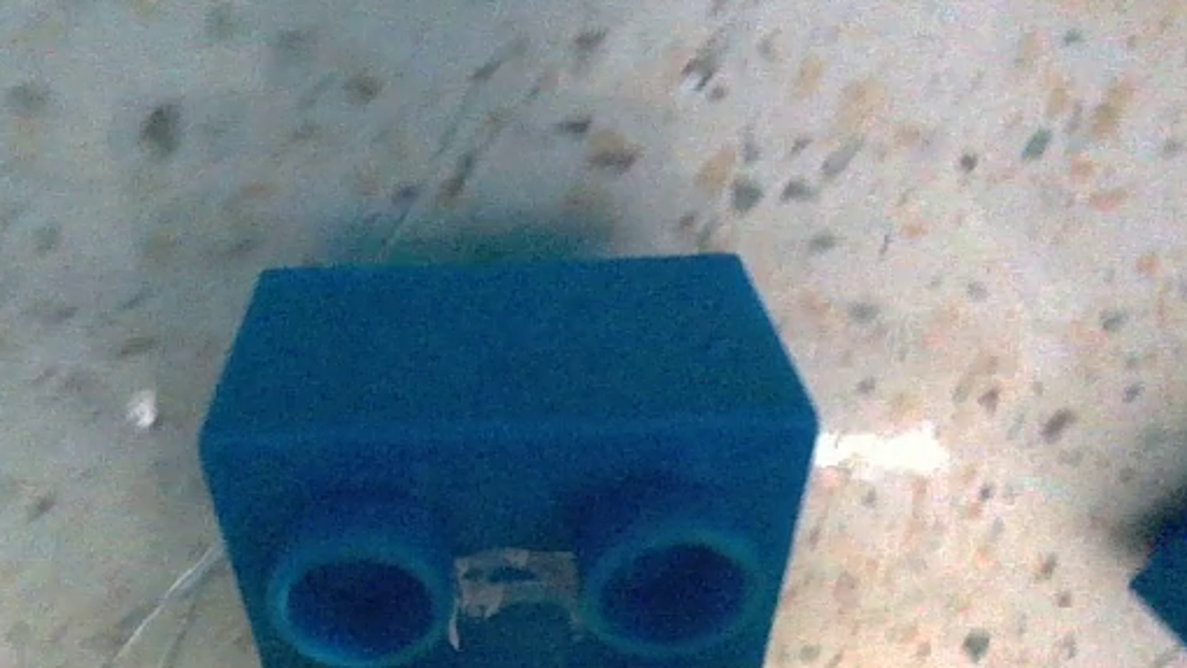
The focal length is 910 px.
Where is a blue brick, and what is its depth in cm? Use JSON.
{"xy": [513, 459], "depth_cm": 5.0}
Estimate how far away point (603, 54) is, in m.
0.06
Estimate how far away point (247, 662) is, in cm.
9.2
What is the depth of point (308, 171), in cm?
6.6
